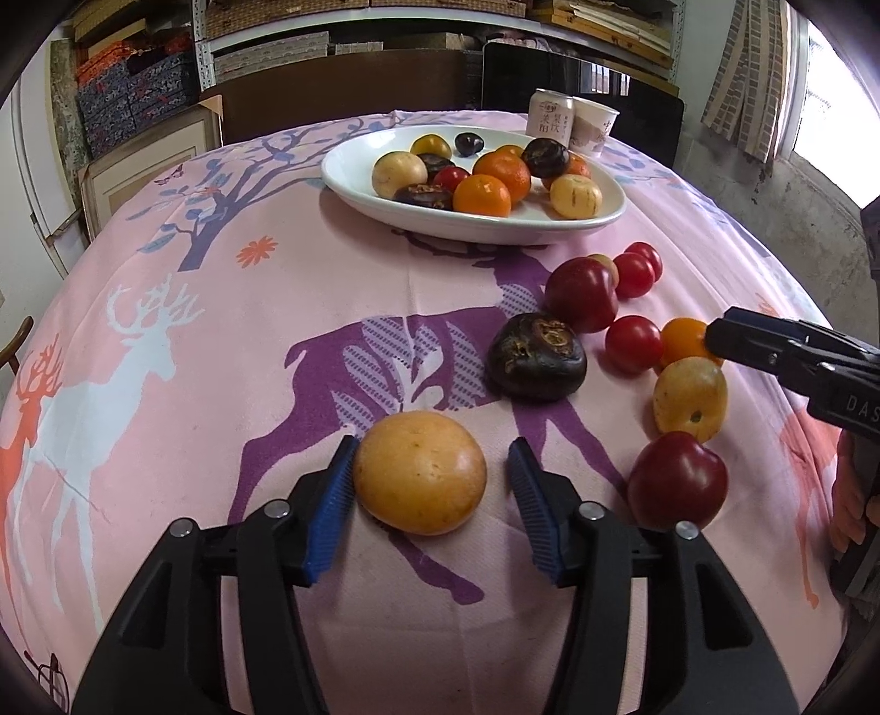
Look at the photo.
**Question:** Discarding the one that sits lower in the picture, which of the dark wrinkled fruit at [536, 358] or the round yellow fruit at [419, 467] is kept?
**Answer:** the dark wrinkled fruit

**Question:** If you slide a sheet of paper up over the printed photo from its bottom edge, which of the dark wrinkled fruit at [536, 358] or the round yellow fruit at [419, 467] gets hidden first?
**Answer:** the round yellow fruit

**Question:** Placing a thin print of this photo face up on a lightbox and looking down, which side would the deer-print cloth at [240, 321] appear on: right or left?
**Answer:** left

